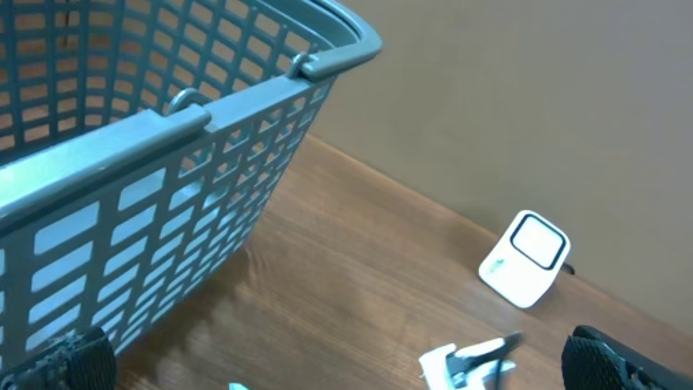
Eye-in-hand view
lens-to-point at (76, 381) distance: 8.2 cm.
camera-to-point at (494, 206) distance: 75.1 cm.
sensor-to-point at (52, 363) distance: 7.7 cm.
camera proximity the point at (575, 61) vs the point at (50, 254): The point at (50, 254).
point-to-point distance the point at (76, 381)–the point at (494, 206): 73.3 cm.
